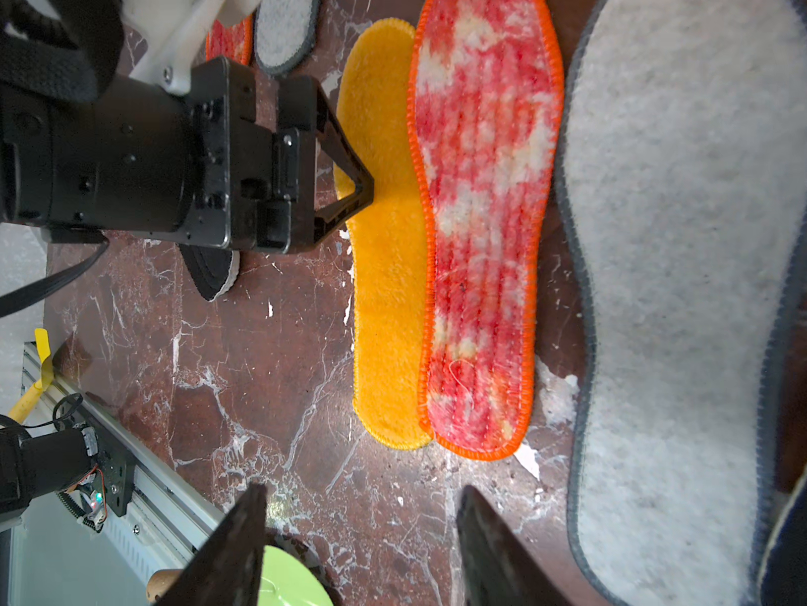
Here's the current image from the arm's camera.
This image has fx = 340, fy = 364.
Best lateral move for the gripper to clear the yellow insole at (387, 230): left.
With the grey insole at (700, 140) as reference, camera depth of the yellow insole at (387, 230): farther.
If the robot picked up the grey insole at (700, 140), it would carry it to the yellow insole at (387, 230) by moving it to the left in the frame.
